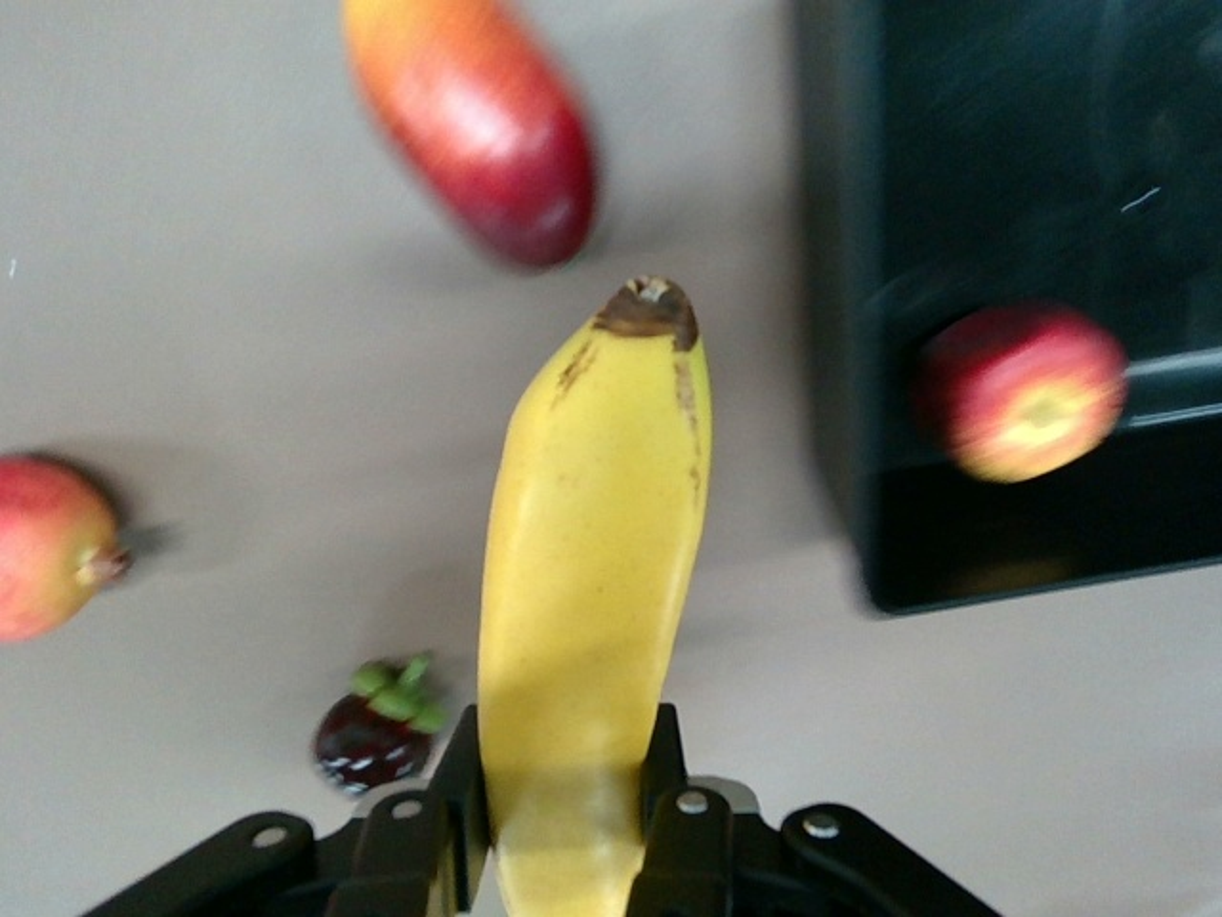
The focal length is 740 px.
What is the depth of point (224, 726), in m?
0.423
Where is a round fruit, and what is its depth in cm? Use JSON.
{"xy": [48, 547], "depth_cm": 30.7}
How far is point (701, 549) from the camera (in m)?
0.389
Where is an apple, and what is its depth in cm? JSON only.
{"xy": [1020, 392], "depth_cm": 28.8}
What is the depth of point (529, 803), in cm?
13.5
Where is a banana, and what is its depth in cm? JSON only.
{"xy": [583, 593], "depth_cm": 12.0}
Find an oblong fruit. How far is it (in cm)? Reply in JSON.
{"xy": [476, 121], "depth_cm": 24.5}
